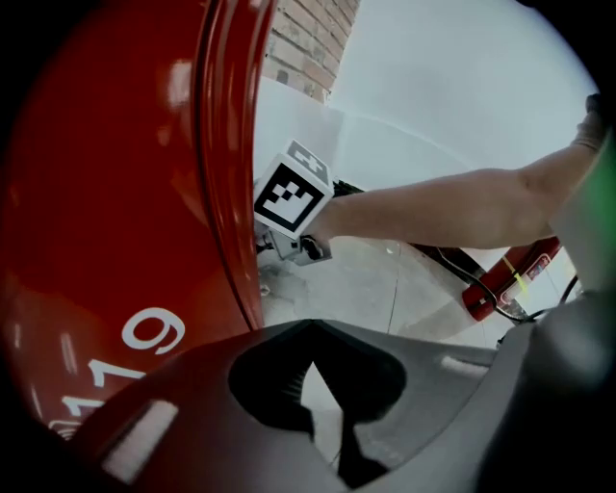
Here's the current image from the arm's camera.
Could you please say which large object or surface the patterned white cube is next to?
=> The glossy red surface
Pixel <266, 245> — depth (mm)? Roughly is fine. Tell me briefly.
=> Roughly 181 mm from the viewpoint.
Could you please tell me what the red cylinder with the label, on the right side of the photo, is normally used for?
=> It looks like a fire extinguisher, which is used to put out small fires.
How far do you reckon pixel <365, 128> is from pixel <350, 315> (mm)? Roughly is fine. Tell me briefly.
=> The distance is about 552 mm.
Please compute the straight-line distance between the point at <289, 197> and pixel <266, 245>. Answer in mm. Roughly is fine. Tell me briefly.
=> It comes to 78 mm.
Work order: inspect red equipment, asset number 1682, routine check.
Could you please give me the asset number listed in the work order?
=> Asset number 1682
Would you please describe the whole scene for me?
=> This is a wide, round-edged camera view with a large glossy red surface bearing white digits on the left and dark gripper parts along the bottom. A person's bare arm reaches in from the right towards a white cube with black-and-white square patterns. Pale surfaces and part of a brick wall are visible behind.
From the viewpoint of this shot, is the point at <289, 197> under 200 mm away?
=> Yes
